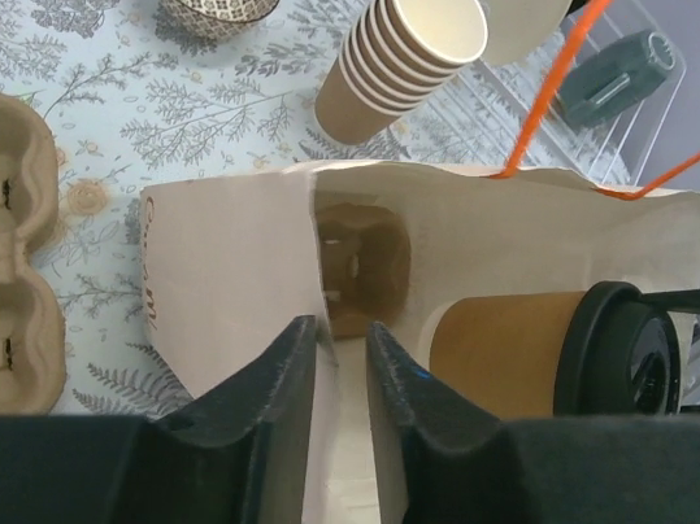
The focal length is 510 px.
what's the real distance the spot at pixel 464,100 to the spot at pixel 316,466 54.3 cm
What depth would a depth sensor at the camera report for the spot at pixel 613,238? 27.3 cm
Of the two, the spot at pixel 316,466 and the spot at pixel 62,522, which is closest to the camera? the spot at pixel 62,522
